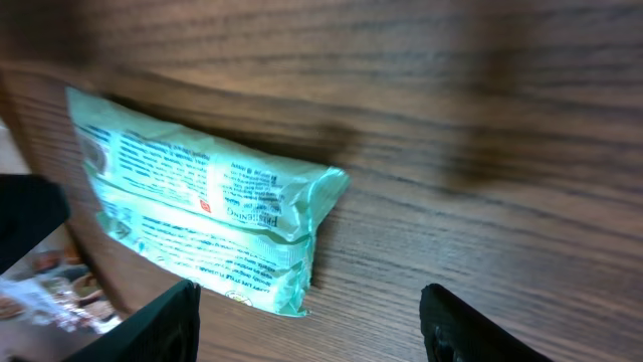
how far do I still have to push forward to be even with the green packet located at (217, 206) Approximately 3.4 cm.
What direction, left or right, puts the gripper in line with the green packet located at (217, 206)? Hmm, left.
